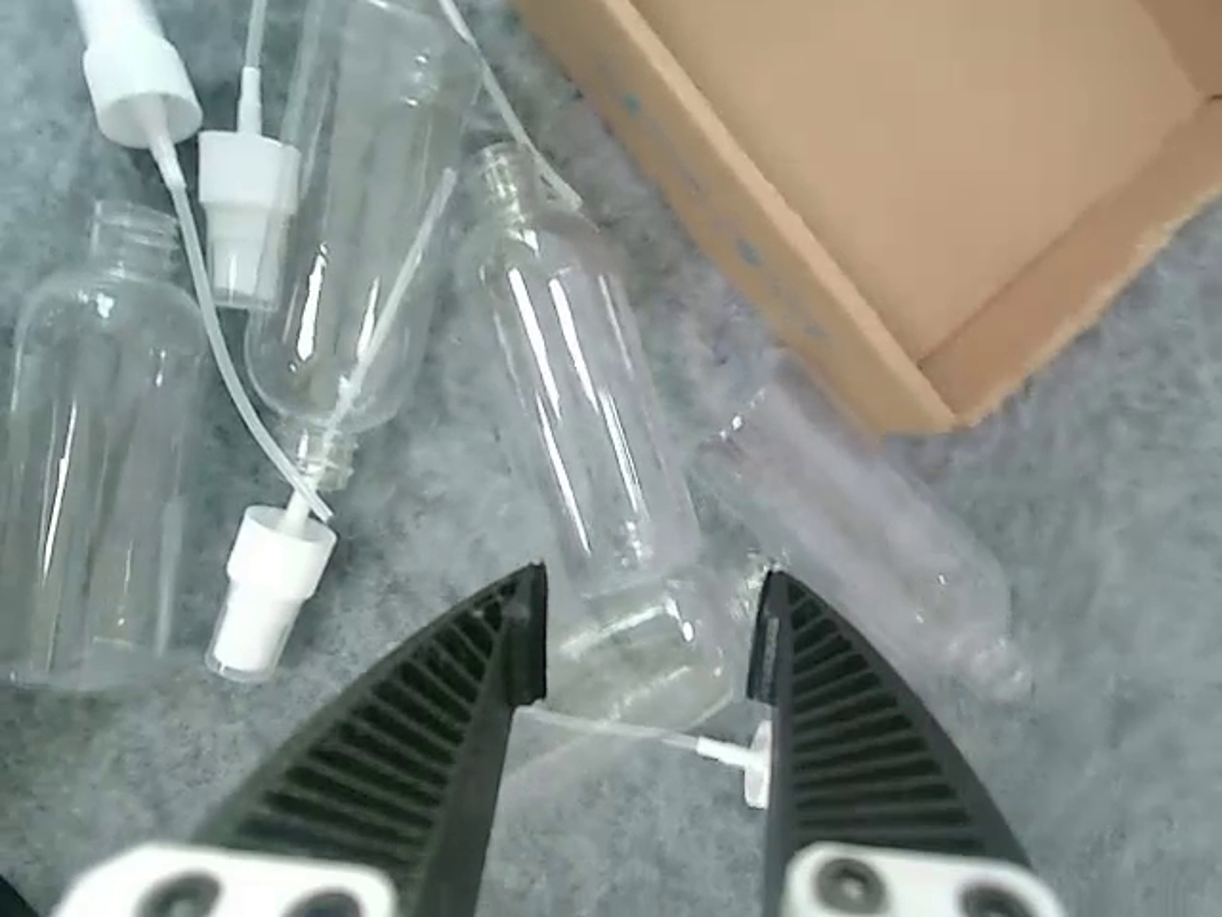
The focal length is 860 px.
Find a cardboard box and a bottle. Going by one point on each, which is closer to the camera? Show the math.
Cardboard box: pixel (930, 182), depth ≈ 25.8 cm
Bottle: pixel (111, 348), depth ≈ 22.0 cm
Comparison: 22.0 < 25.8
Answer: bottle
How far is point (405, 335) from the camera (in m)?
0.235
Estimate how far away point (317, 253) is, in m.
0.227
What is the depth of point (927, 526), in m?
0.256
